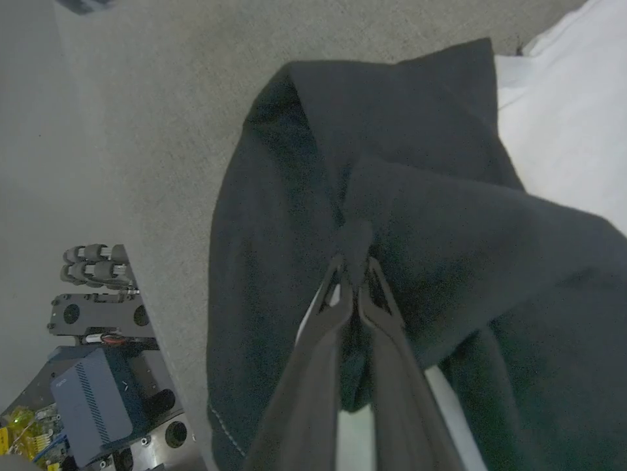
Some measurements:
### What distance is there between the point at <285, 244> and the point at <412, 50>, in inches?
About 4.3 inches

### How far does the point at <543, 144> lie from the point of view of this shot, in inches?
About 4.7 inches

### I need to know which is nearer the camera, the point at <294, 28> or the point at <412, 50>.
The point at <412, 50>

